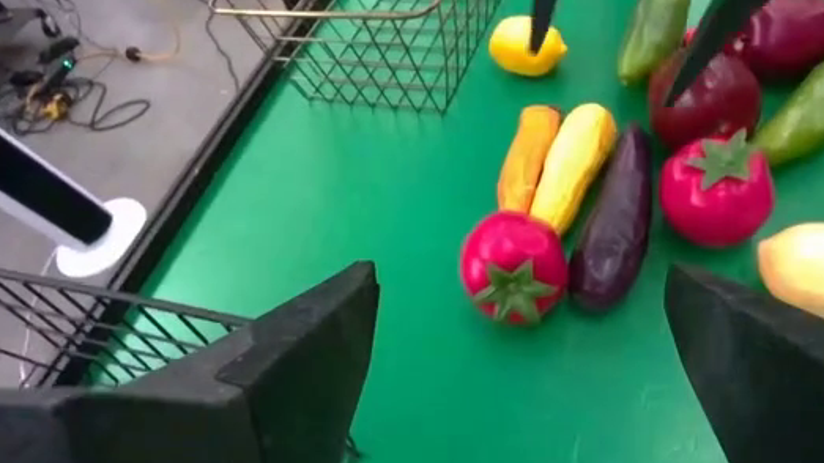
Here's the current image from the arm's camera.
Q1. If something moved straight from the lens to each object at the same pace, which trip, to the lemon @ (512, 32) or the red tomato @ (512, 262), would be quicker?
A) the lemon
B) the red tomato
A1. B

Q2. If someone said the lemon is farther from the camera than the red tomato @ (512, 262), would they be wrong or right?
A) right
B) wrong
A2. A

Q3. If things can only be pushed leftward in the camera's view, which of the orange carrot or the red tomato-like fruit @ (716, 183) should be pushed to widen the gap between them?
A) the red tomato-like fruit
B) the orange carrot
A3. B

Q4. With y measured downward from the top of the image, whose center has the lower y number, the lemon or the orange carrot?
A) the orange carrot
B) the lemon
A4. B

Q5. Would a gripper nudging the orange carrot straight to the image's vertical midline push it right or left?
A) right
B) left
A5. B

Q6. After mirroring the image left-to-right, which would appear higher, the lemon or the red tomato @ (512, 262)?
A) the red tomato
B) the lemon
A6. B

